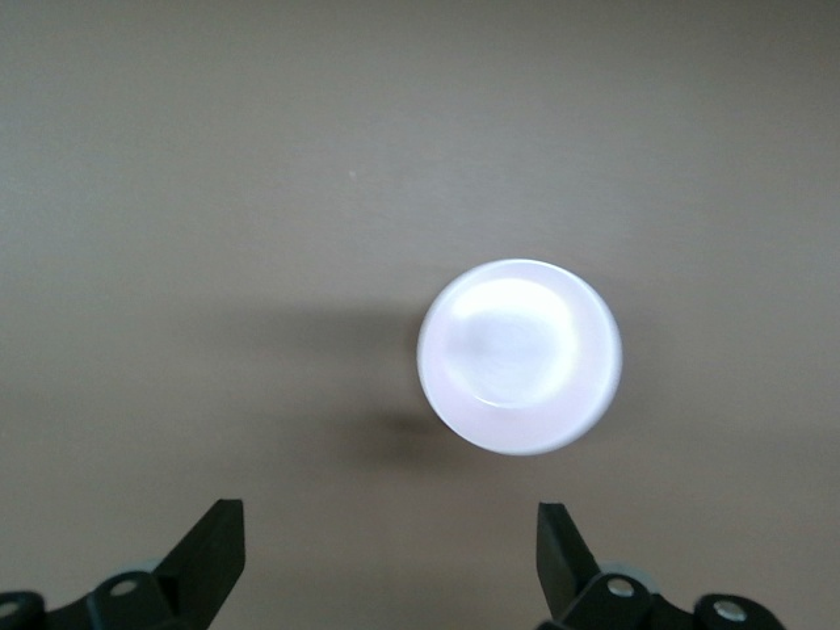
1. As viewed from the wrist camera, by how much is the white bowl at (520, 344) above or below the gripper's line?
A) down by 29 mm
B) up by 29 mm
B) up by 29 mm
2. How far should the end effector advance along its axis to be level with the white bowl?
A) 106 mm
B) 190 mm
B) 190 mm
3. I'm aiming for the white bowl: left or right from here?
A) right
B) left
A) right
